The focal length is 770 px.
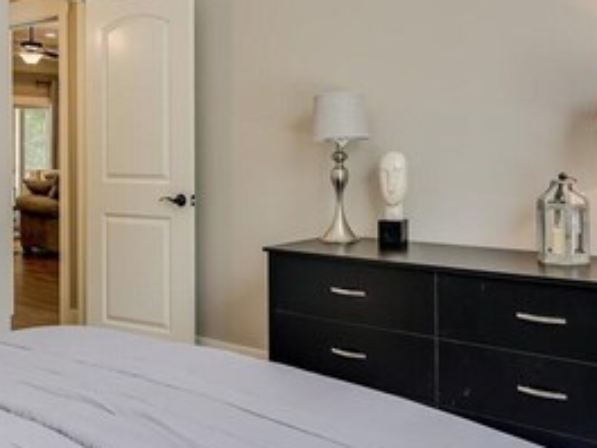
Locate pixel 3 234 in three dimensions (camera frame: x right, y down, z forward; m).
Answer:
(-1.20, 0.03, 3.14)

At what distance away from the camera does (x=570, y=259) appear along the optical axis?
253 centimetres

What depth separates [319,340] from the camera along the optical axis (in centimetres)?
291

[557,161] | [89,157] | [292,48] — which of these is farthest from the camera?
[89,157]

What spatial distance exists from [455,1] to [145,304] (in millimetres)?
2224

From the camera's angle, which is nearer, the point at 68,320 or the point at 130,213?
the point at 130,213

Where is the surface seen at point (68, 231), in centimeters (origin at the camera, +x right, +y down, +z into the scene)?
(-146, 4, 490)

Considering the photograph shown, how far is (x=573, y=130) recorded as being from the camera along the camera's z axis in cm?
275

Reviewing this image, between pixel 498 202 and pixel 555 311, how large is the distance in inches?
28.6

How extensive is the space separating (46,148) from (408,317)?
36.2ft

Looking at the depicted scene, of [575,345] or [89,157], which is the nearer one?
[575,345]

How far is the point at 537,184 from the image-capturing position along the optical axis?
2.86 meters

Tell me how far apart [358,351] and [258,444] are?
156cm

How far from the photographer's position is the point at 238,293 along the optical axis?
3.92m

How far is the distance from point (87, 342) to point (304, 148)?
1896 mm

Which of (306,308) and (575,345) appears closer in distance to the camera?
(575,345)

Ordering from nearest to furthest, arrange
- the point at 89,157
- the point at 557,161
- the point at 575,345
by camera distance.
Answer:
1. the point at 575,345
2. the point at 557,161
3. the point at 89,157

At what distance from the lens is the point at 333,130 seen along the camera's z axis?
122 inches

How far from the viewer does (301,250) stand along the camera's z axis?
2.97 meters

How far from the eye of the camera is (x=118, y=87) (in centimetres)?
409

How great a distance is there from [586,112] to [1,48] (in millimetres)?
2290

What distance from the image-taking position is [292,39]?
11.7ft

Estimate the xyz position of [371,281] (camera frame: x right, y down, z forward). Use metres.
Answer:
(0.26, 0.20, 2.74)
